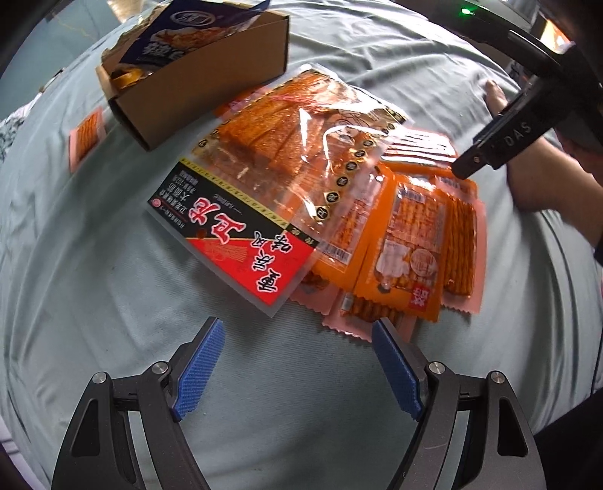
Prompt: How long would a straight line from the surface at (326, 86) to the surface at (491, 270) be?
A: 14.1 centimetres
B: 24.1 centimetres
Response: B: 24.1 centimetres

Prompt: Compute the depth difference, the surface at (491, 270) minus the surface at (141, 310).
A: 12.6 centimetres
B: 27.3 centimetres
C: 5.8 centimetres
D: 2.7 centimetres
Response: D: 2.7 centimetres

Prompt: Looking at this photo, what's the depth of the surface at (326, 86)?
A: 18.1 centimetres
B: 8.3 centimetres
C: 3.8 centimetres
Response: A: 18.1 centimetres

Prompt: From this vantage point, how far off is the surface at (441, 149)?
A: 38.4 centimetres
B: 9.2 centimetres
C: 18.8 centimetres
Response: C: 18.8 centimetres

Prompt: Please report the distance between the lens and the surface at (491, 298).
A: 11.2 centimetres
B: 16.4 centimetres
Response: B: 16.4 centimetres

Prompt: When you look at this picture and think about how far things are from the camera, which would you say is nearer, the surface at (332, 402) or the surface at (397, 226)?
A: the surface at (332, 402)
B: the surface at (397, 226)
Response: A: the surface at (332, 402)

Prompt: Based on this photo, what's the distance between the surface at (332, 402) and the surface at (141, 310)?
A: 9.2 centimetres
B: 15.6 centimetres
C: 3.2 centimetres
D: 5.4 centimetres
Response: B: 15.6 centimetres

